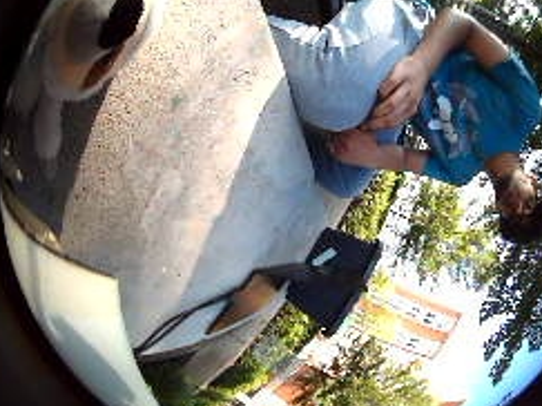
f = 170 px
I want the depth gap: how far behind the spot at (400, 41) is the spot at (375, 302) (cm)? About 441.6 cm further away.
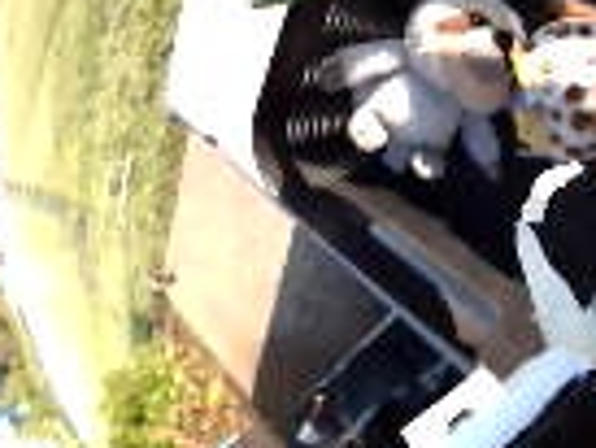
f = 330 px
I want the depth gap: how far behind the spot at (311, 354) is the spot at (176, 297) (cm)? About 67.2 cm further away.
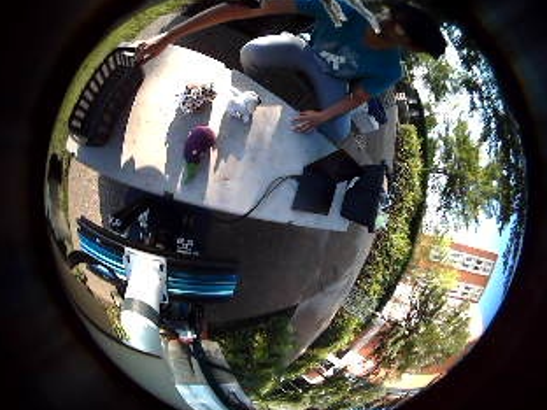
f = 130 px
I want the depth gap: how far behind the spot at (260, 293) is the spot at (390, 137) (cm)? About 101.6 cm further away.
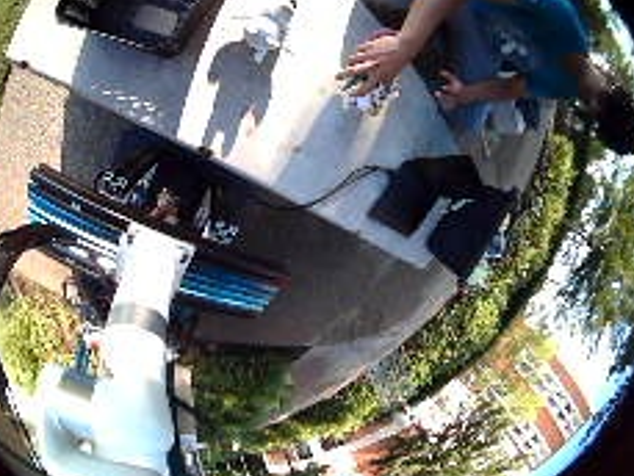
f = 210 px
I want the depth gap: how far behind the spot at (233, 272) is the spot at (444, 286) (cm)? About 279.9 cm further away.
